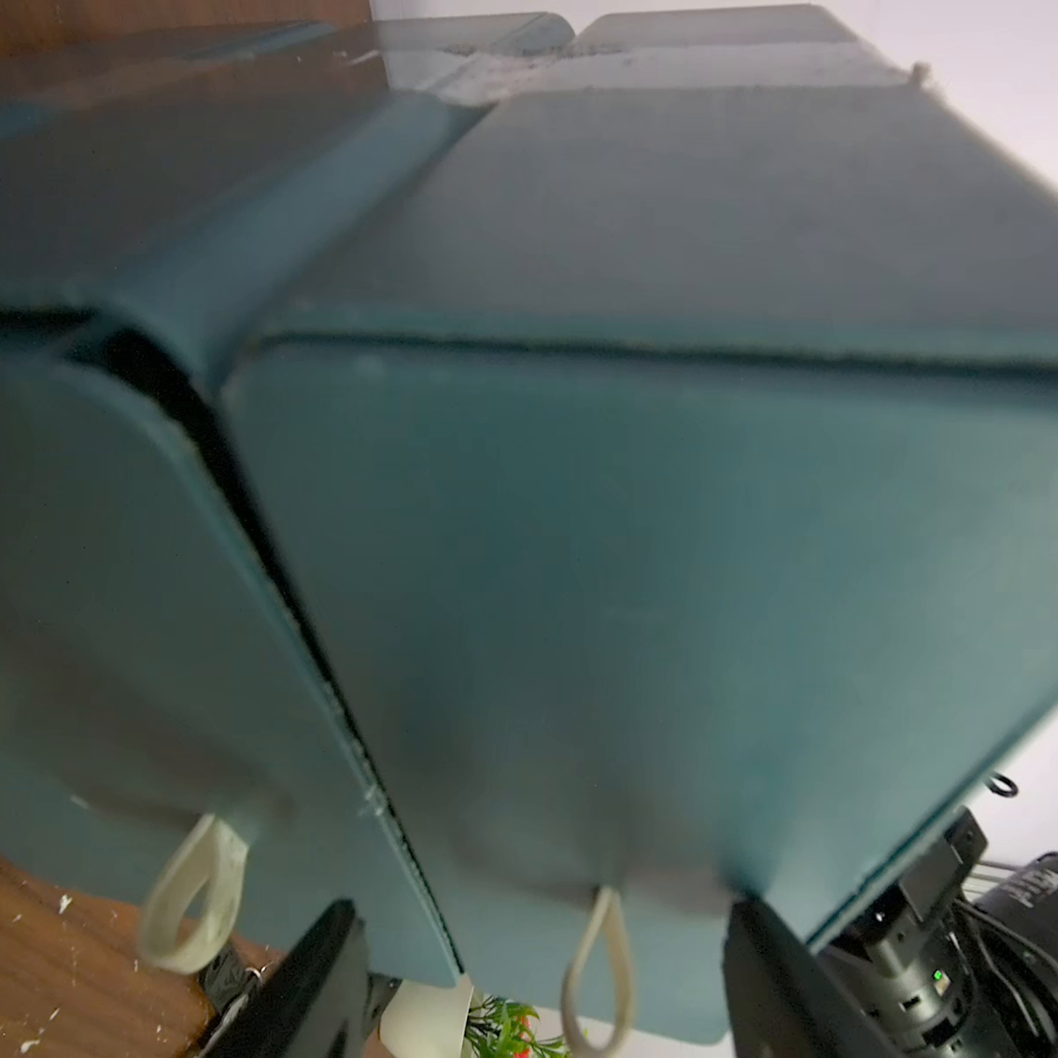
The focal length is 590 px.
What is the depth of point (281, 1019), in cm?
6.8
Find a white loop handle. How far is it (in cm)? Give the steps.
Pixel: (210, 861)
Edge pixels: (160, 876), (235, 920)
Span in the image = sqrt((235 - 160)**2 + (920 - 876)**2) = 87 px
True span ~ 1.6 cm
Distance = focal length * true span / span in the image = 590 * 1.6 / 87 = 10.9 cm
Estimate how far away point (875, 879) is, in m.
0.08
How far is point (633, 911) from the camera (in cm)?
10.4
